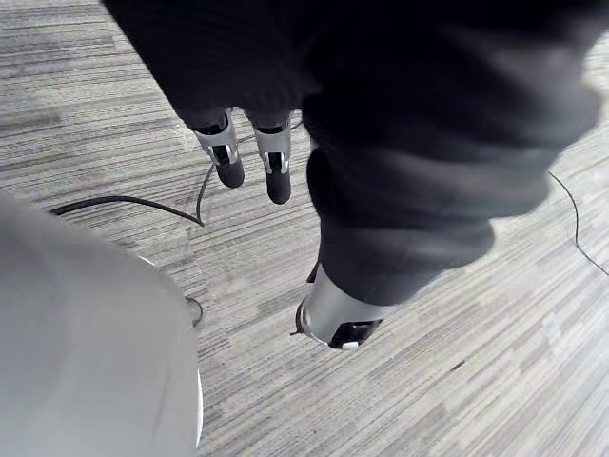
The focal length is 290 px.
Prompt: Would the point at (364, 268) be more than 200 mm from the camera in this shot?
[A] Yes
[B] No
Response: B

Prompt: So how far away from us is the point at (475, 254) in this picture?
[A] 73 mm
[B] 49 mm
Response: A

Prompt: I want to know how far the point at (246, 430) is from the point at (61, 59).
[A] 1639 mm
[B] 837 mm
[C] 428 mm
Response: B

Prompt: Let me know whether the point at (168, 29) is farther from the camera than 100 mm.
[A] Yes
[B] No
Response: B

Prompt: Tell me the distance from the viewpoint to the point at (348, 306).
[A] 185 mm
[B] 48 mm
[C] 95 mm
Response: C

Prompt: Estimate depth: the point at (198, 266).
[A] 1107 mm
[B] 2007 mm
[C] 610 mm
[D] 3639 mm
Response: C

